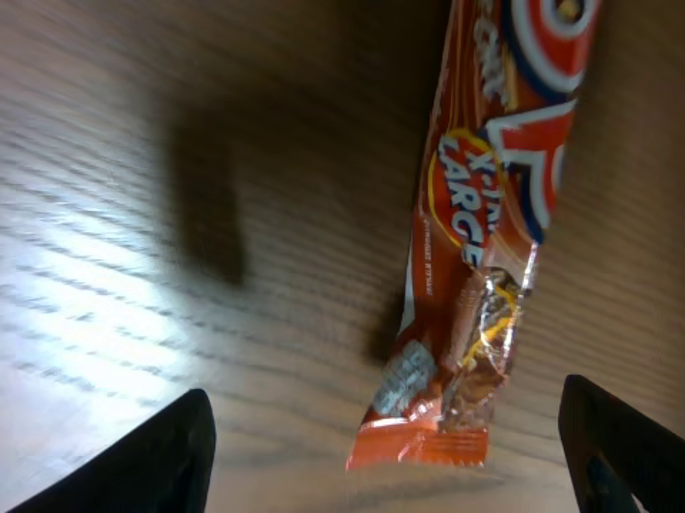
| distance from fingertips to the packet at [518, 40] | 81 millimeters |
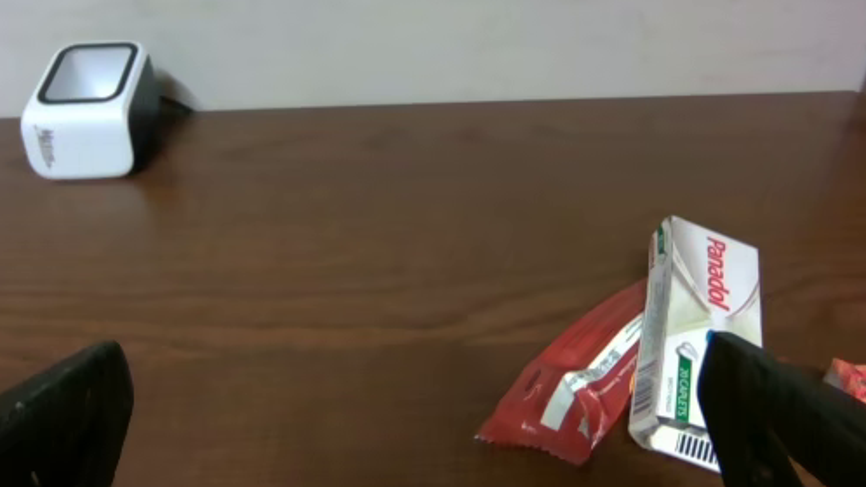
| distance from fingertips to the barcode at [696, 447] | 218 millimeters |
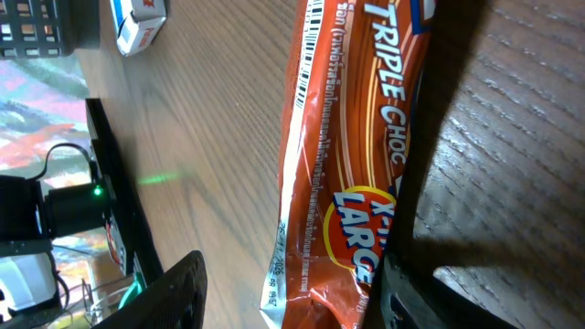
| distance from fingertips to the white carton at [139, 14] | 191 millimeters |
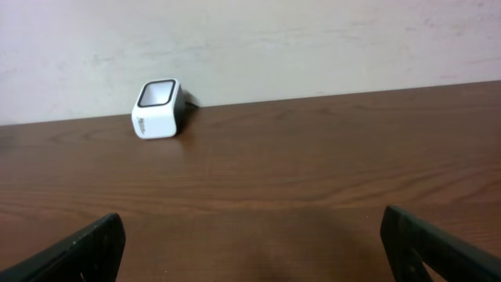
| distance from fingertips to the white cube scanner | 431 millimeters |
